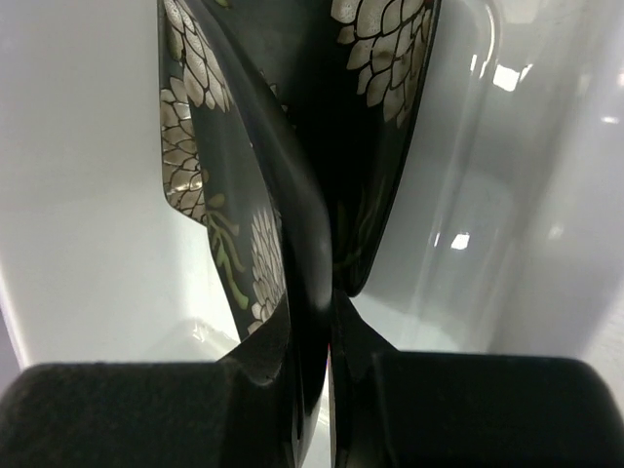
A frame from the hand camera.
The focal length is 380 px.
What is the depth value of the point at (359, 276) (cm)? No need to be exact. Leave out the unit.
23

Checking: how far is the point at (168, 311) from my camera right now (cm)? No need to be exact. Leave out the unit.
38

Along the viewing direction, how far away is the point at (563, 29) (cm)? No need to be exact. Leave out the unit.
16

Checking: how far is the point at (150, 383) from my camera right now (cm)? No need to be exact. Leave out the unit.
3

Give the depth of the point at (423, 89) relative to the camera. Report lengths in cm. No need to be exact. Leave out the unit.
19

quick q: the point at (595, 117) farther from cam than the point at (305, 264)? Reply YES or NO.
YES

